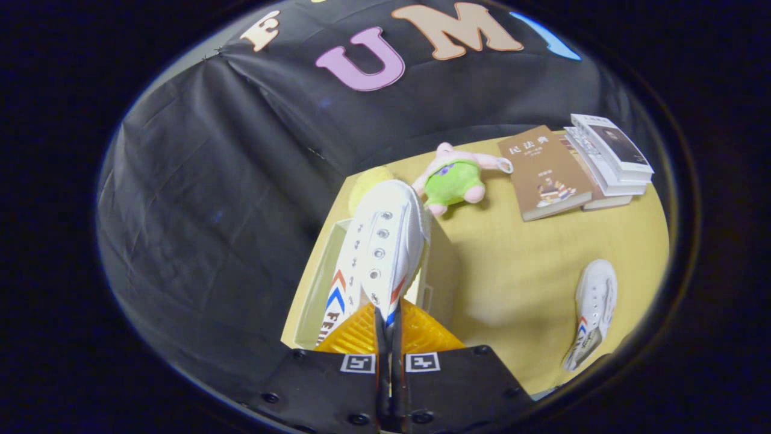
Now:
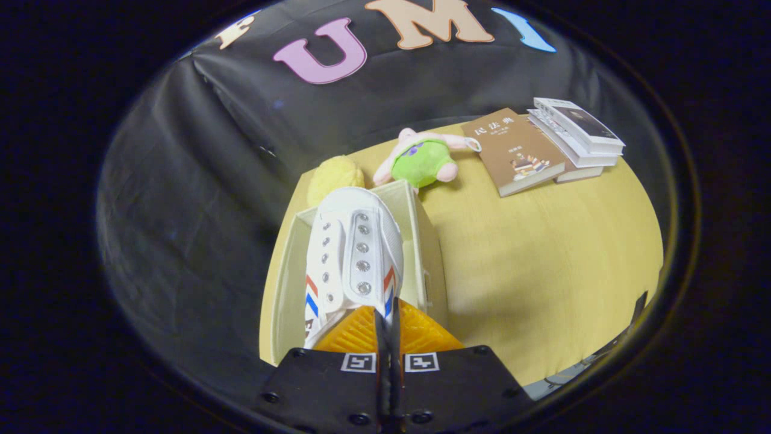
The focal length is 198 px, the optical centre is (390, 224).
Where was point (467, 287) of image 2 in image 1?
[475, 306]
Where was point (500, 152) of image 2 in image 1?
[530, 175]
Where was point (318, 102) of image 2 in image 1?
[362, 110]
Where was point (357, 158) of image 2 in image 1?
[397, 169]
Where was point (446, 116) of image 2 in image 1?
[485, 128]
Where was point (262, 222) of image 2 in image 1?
[306, 219]
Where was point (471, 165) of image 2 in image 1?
[502, 185]
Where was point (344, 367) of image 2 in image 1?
on the gripper
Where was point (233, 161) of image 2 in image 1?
[280, 161]
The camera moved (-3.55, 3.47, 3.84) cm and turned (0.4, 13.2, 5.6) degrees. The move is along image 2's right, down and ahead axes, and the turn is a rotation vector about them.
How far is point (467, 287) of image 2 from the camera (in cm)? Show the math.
Match in image 1: (475, 306)
Lens distortion: too large to triangulate
Depth by eye ≈ 30.1 cm
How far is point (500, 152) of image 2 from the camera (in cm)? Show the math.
Match in image 1: (530, 175)
Lens distortion: too large to triangulate
Depth by eye ≈ 35.8 cm
